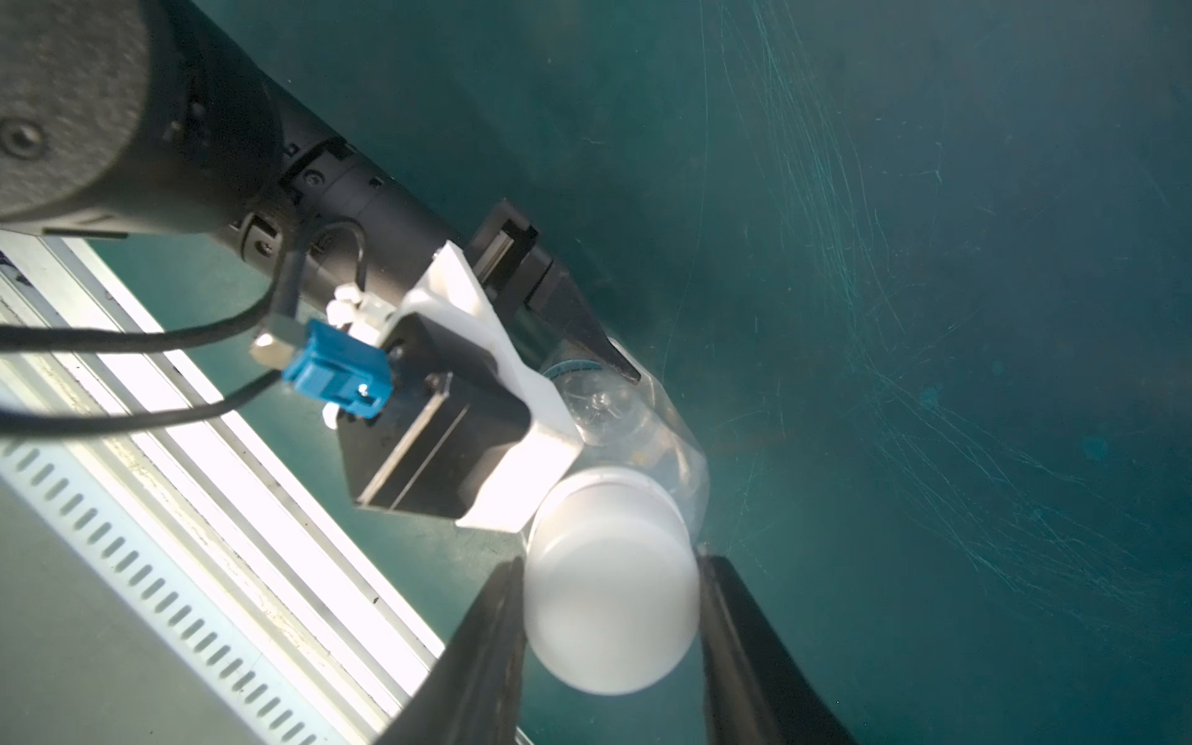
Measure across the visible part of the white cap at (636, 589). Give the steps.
Physical size ≈ 3.6 cm
Edges: (524, 589), (699, 589)
Size in pixels = 699 - 524 = 175 px
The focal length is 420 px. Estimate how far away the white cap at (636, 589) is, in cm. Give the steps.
Depth = focal length · physical size / size in pixels = 420 · 3.6 / 175 = 8.6 cm
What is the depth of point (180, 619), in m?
0.261
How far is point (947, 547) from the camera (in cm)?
27.5
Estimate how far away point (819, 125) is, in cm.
24.3
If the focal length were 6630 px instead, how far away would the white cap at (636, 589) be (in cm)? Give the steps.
Depth = focal length · physical size / size in pixels = 6630 · 3.6 / 175 = 136.4 cm
